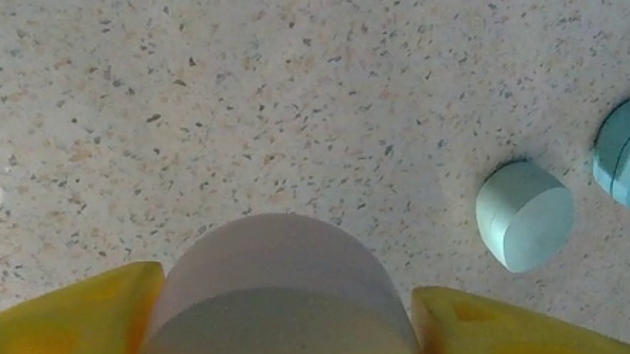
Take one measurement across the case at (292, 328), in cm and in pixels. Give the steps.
Actual span ≈ 3.2 cm
Edges: (151, 328), (411, 328)
Span in pixels = 411 − 151 = 260 px
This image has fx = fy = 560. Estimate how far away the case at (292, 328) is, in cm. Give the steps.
Distance from the camera = focal length × actual span ÷ span in pixels = 560 × 3.2 ÷ 260 = 6.9 cm
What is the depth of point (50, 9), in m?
0.141
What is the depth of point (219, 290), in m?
0.065
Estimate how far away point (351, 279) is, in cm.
6.9
